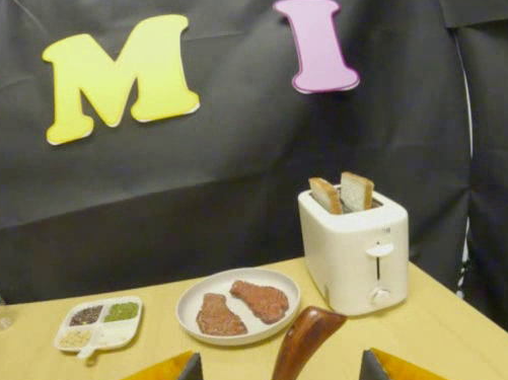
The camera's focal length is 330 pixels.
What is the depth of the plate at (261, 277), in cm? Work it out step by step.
Physical span ≈ 20.3 cm
Opposite edges: (176, 315), (299, 298)
Span in pixels = √((299 - 176)² + (315 - 298)²) = 124 px
Distance from the camera = focal length · physical span / span in pixels = 330 · 20.3 / 124 = 54.0 cm
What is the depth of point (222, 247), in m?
0.75
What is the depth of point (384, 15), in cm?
68.2
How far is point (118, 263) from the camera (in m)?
0.69
